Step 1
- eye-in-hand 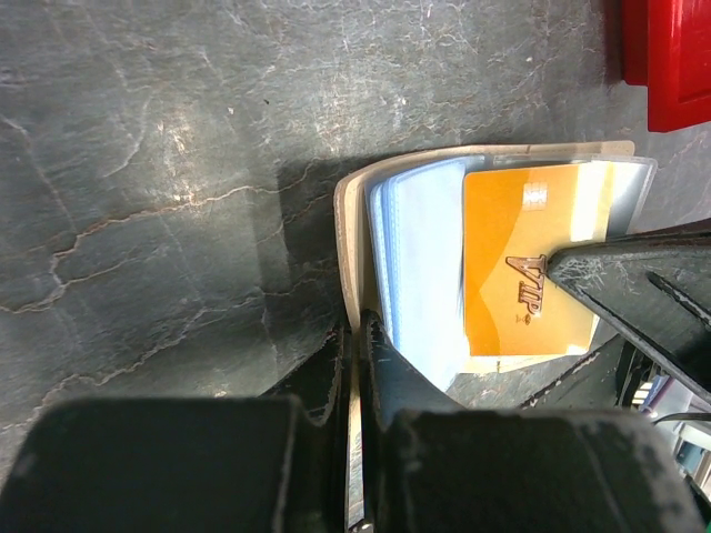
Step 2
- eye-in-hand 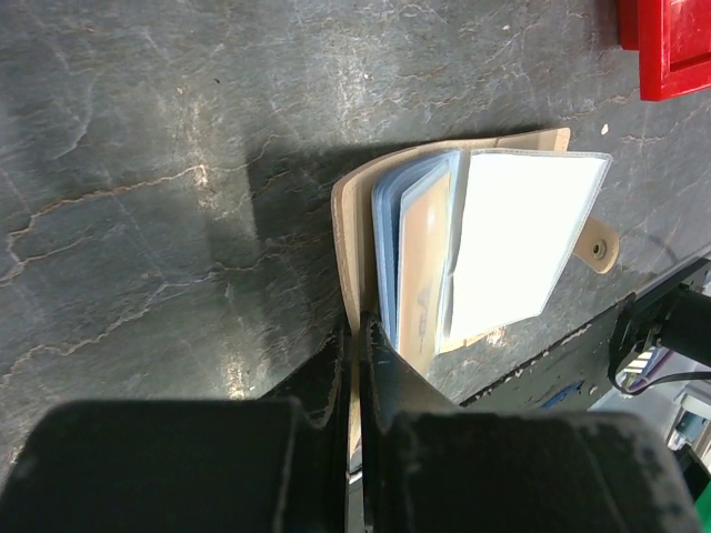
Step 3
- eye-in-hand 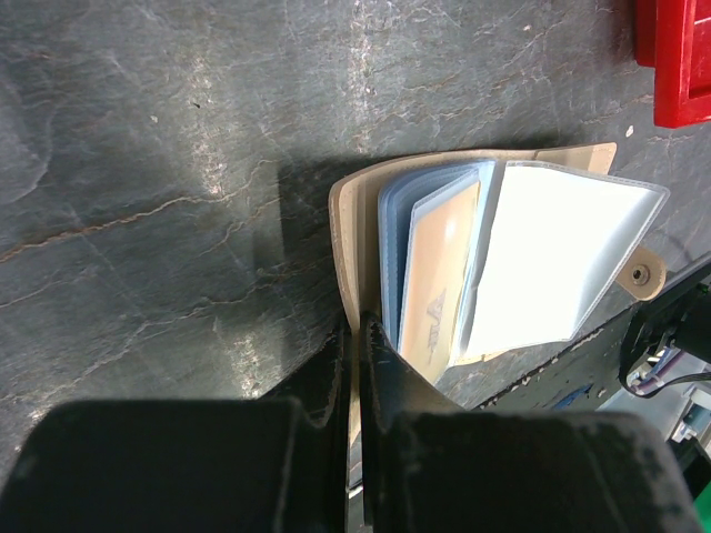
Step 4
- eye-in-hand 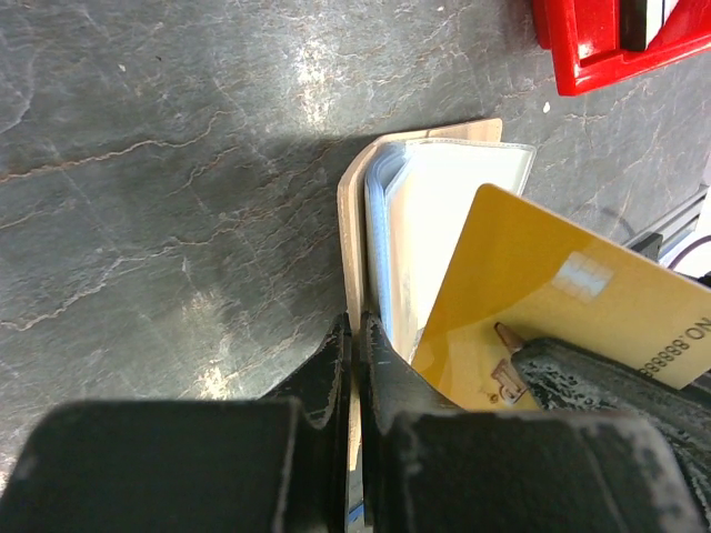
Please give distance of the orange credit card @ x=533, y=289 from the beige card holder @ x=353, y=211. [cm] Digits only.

5.3

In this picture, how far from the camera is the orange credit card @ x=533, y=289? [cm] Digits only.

10.6

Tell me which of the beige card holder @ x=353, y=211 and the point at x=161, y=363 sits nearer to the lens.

beige card holder @ x=353, y=211

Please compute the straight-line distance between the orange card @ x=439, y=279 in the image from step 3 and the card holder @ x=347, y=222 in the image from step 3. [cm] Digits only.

4.5

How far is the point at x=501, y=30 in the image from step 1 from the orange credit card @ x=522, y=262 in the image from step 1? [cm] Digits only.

8.7

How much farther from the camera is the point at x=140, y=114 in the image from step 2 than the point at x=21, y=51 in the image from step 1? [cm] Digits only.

2.5

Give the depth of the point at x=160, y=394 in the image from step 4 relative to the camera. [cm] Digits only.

15.0

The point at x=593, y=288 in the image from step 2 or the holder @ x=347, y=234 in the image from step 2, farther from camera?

point at x=593, y=288 in the image from step 2

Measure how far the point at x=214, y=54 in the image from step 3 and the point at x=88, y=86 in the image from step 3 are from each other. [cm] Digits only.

2.7

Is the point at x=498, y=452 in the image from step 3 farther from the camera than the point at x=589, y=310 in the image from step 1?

No.

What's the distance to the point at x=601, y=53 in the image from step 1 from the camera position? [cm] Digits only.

20.7

